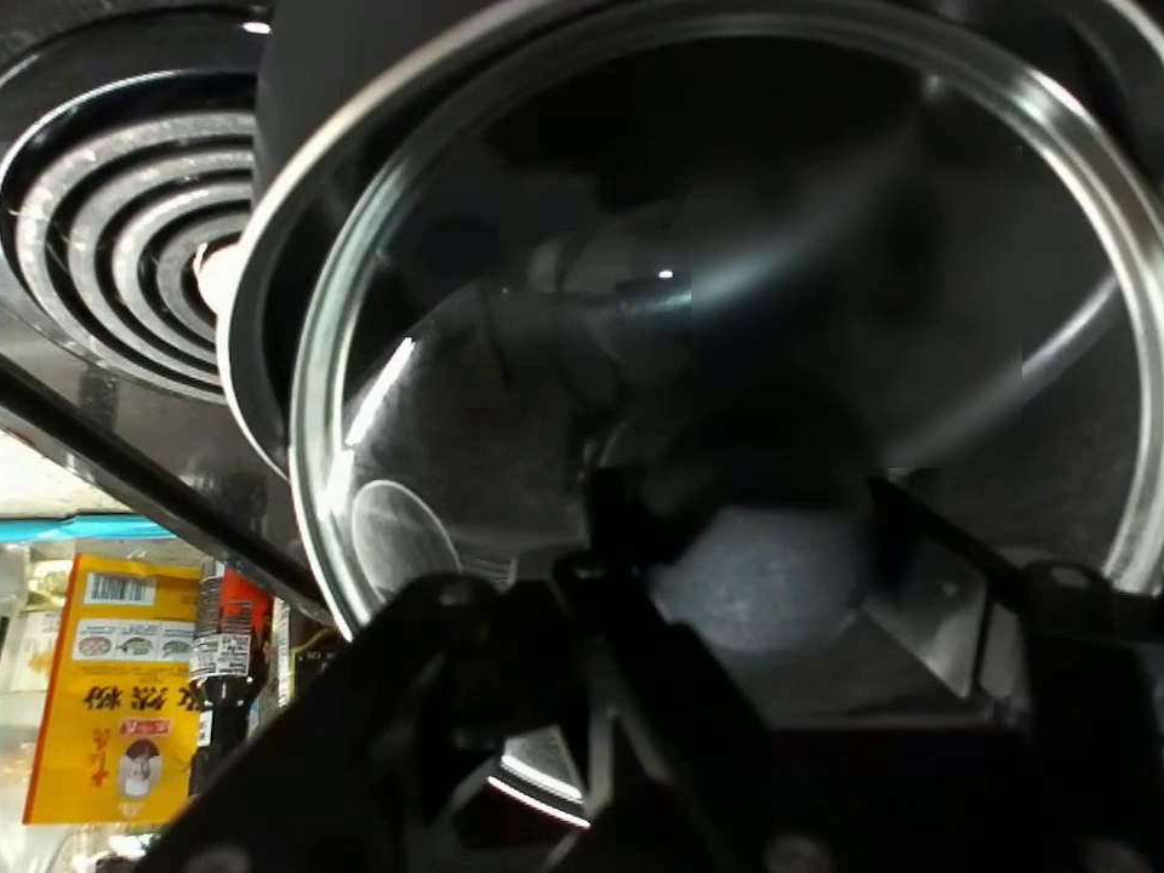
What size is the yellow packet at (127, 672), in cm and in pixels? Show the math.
True size ≈ 16.4 cm
Edge pixels: (102, 821), (147, 564)
Size in the image = √((147 - 102)² + (821 - 564)²) = 261 px
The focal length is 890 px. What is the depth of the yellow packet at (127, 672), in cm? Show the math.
Distance = focal length × true size / size in the image = 890 × 16.4 / 261 = 55.9 cm
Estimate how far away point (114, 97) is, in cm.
22.4
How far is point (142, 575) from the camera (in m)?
0.62
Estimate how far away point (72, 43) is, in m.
0.21
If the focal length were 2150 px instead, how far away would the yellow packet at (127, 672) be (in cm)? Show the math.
Distance = focal length × true size / size in the image = 2150 × 16.4 / 261 = 135.1 cm
